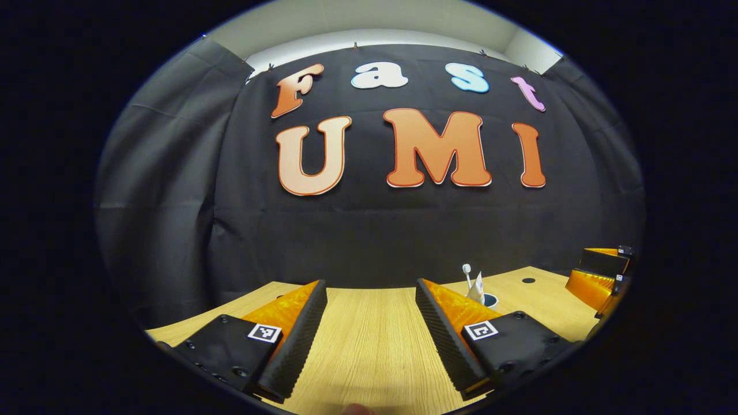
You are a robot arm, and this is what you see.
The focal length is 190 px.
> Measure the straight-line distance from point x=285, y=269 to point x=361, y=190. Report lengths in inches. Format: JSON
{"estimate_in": 18.1}
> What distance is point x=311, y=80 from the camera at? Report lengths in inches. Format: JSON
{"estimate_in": 26.1}
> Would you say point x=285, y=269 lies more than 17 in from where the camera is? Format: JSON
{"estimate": true}
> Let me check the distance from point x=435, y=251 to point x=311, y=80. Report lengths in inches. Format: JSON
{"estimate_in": 40.5}
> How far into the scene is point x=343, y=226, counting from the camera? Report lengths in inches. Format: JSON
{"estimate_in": 24.6}
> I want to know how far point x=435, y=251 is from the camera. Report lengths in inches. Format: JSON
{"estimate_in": 22.7}
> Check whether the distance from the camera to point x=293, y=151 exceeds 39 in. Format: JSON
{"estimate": false}
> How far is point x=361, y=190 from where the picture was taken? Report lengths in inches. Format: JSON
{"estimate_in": 24.3}
